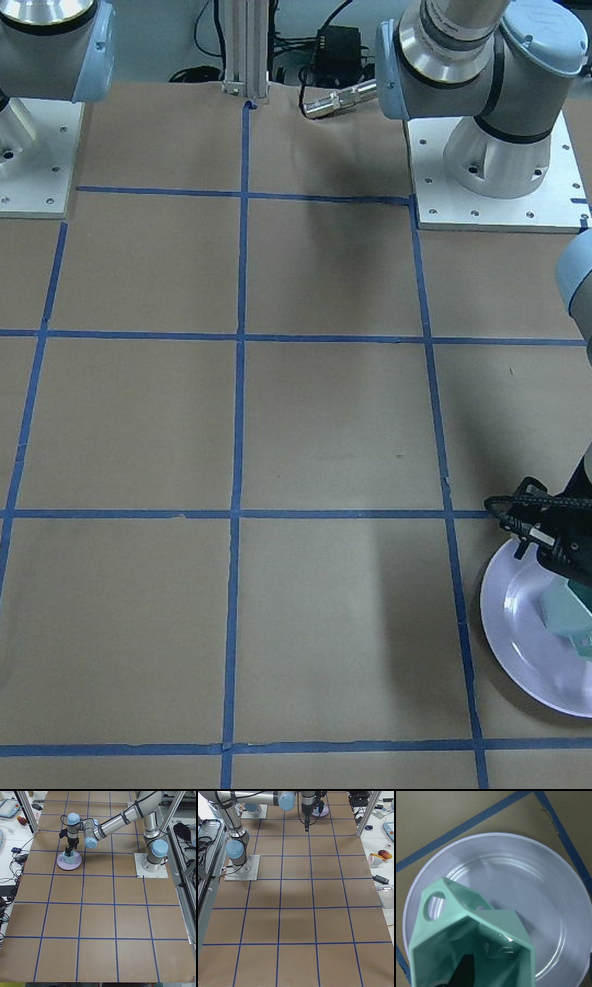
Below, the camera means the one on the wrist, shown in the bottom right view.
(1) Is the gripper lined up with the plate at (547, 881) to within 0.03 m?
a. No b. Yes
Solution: a
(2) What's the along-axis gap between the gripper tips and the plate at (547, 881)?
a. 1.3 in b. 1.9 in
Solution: b
